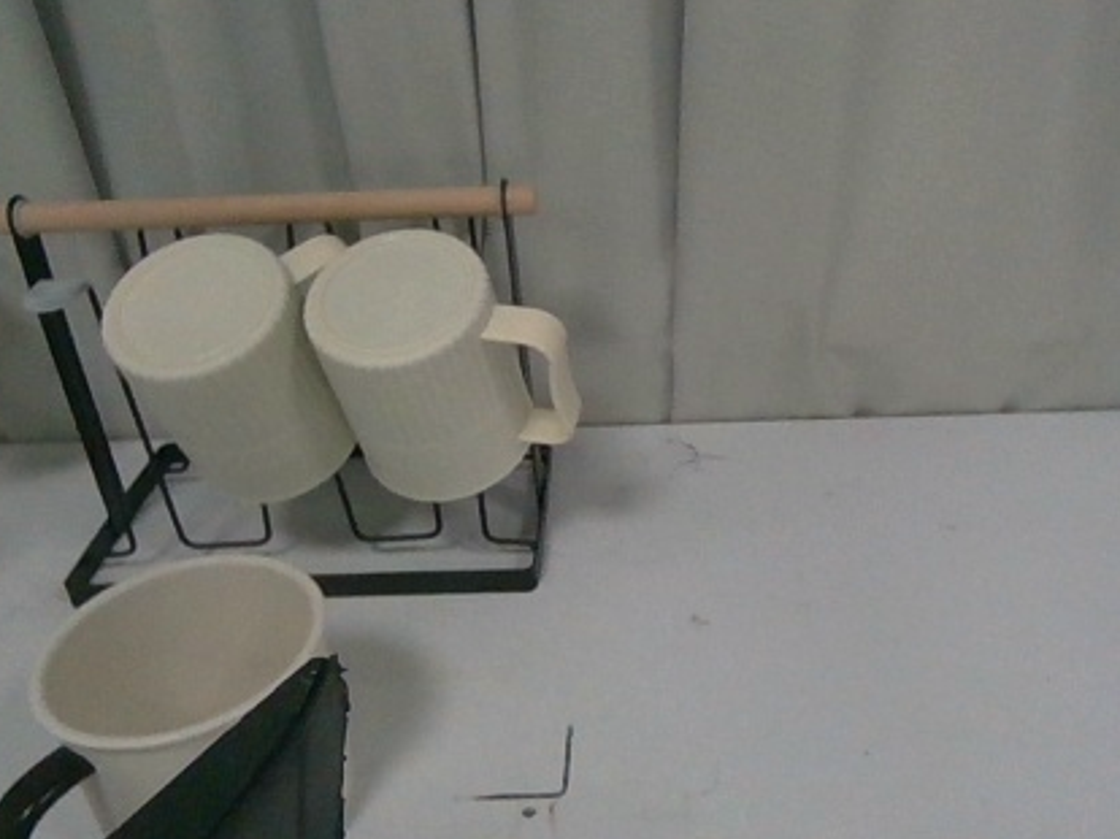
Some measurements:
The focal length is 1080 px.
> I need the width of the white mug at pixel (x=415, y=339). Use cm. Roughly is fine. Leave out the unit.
9
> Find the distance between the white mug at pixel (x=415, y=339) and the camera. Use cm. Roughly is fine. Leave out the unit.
41
